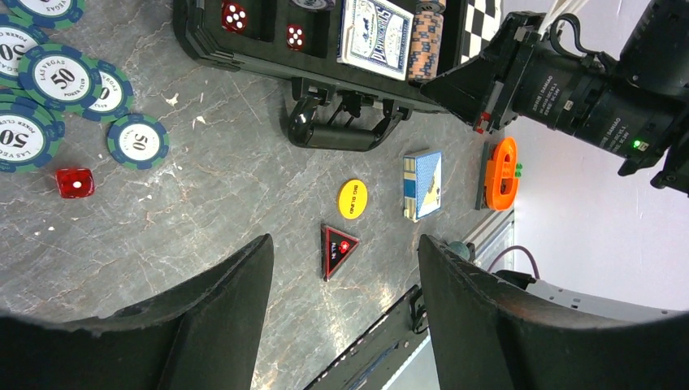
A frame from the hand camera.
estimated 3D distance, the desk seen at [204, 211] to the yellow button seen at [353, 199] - 7.0 inches
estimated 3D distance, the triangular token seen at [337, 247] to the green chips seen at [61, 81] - 11.3 inches
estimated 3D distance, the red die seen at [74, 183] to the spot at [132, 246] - 2.5 inches
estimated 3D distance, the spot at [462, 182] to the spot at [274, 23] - 17.8 inches
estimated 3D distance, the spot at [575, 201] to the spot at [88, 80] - 31.3 inches
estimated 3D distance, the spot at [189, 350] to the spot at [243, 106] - 10.6 inches
